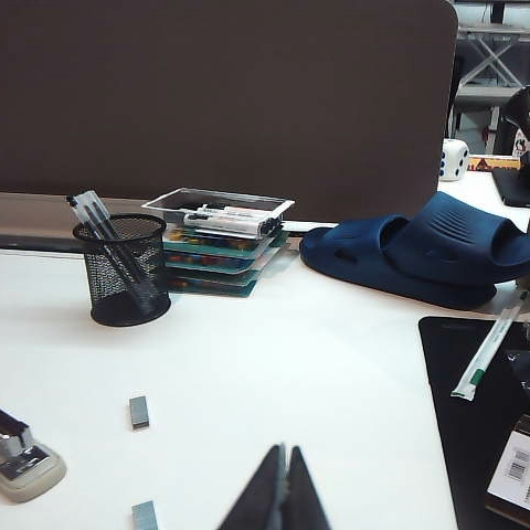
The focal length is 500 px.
How far must you still advance to be level with the stapler located at column 22, row 468 (centimetres)? A rough figure will do. Return JSON. Answer: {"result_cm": 15}
Which way should I jog the tool to line it up with the stapler located at column 22, row 468, left or right? Return JSON. Answer: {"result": "left"}
